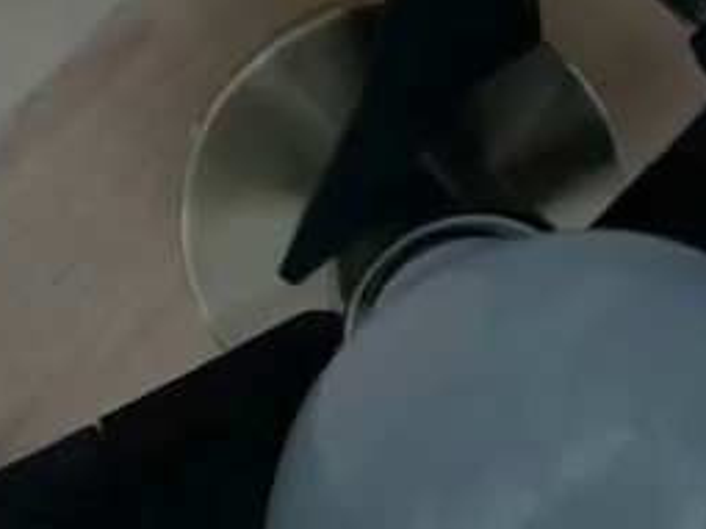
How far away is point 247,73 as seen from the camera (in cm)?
19.9

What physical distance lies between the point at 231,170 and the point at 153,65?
27 millimetres

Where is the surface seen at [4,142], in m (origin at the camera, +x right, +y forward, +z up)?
(-0.070, 0.203, 0.026)

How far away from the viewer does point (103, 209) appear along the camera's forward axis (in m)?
0.208

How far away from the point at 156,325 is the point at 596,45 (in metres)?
0.119

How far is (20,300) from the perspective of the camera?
21.4 cm

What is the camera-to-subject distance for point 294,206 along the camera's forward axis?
0.675 feet

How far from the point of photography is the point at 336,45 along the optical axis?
0.643 feet

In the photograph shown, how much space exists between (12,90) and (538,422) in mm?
161

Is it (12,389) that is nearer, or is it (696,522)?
(696,522)

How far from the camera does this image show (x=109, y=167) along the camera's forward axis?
20.5cm

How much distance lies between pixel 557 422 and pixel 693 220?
9.1cm

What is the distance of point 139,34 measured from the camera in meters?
0.197

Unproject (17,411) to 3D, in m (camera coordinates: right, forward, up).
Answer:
(-0.072, 0.222, -0.032)

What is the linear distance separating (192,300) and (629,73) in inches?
4.46

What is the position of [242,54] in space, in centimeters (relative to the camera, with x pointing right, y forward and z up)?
(-2.3, 19.9, 4.5)

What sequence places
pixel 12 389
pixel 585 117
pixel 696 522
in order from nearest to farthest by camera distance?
1. pixel 696 522
2. pixel 585 117
3. pixel 12 389

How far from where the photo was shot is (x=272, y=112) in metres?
0.200

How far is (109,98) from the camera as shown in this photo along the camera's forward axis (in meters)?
0.201

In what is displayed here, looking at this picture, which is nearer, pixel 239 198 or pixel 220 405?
pixel 220 405

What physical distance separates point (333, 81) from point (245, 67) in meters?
0.019

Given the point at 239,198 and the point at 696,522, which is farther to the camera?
the point at 239,198

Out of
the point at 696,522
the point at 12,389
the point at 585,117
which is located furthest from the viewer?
the point at 12,389
